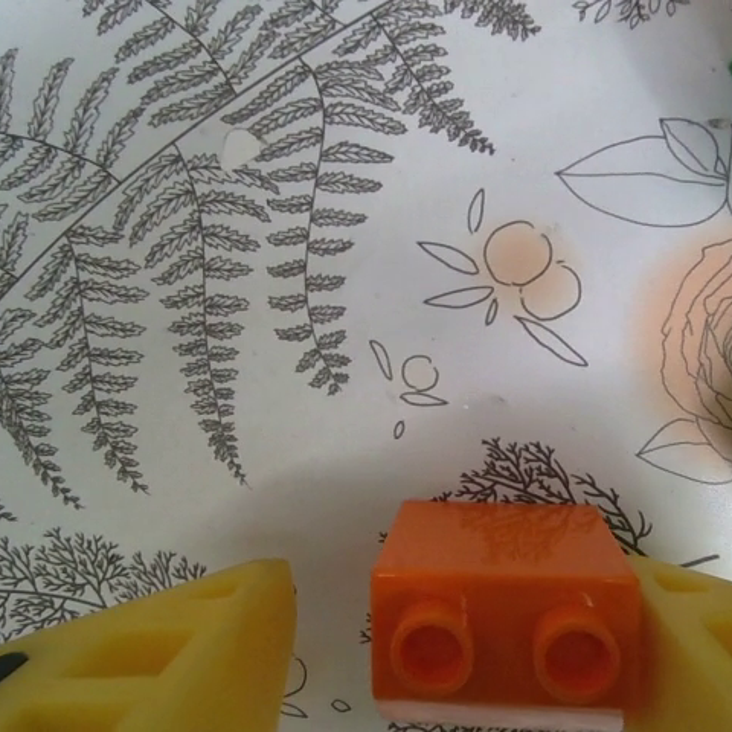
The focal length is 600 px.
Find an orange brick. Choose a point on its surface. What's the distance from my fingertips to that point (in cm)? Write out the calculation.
Where the fingertips would meet: at (448, 584), depth ≈ 9.4 cm
Orange brick: at (504, 603), depth ≈ 7.1 cm
Ahead = object depth − fingertip depth = 7.1 − 9.4 = -2.3 cm
Right of the fingertips ≈ 0.6 cm
Down from the fingertips ≈ -0.6 cm
Distance = √(ahead² + right² + down²) = √((-2.3)² + 0.6² + (-0.6)²) = 2.5 cm
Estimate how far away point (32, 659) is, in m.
0.063
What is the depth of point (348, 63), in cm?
9.4
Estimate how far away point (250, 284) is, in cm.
9.8
